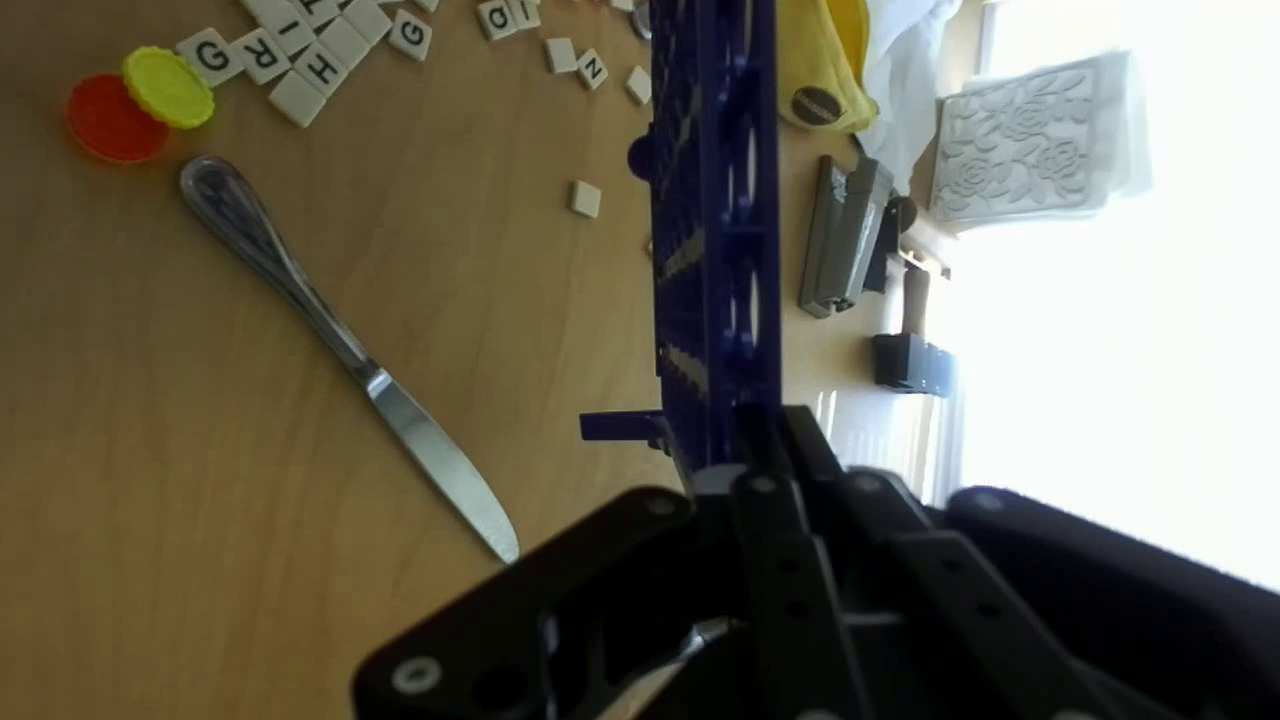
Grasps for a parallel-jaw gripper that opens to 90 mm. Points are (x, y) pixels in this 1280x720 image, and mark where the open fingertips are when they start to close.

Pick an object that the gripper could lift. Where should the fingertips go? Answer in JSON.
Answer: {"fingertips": [[58, 173], [217, 52]]}

